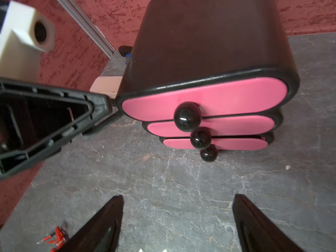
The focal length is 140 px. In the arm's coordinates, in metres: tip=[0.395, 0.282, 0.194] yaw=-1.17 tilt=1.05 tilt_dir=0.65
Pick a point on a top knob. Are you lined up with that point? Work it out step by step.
Top knob: pixel (187, 117)
Where the gripper would land if lowered vertically: (219, 210)
Offset right in the picture ≈ 0.004 m
Offset up in the picture ≈ 0.072 m
Picture right, in the arm's axes = (cos(yaw), sin(yaw)) = (cos(-1.17), sin(-1.17)) = (0.390, -0.921)
Picture up, in the arm's axes = (-sin(yaw), cos(yaw)) = (0.921, 0.390)
Move = offset right × picture right + offset up × picture up = 0.004 × (0.390, -0.921) + 0.072 × (0.921, 0.390) = (0.068, 0.024) m
Target = tip + move = (0.395, 0.282) + (0.068, 0.024) = (0.463, 0.306) m
Length of the move = √(0.068² + 0.024²) = 0.072 m
Lined up (within 0.02 m)? 0.072 ≥ 0.02, so no
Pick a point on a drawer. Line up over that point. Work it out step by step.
Drawer: pixel (206, 43)
Where the gripper would land if lowered vertically: (219, 210)
Offset right in the picture ≈ 0.036 m (measured parallel to the ground, though from here the point appears left of the landing spot)
Offset up in the picture ≈ 0.130 m
Picture right, in the arm's axes = (cos(yaw), sin(yaw)) = (cos(-1.17), sin(-1.17)) = (0.390, -0.921)
Picture up, in the arm's axes = (-sin(yaw), cos(yaw)) = (0.921, 0.390)
Move = offset right × picture right + offset up × picture up = 0.036 × (0.390, -0.921) + 0.130 × (0.921, 0.390) = (0.134, 0.018) m
Target = tip + move = (0.395, 0.282) + (0.134, 0.018) = (0.529, 0.300) m
Length of the move = √(0.134² + 0.018²) = 0.135 m
Lined up to begin with (within 0.02 m)? 0.135 ≥ 0.02, so no
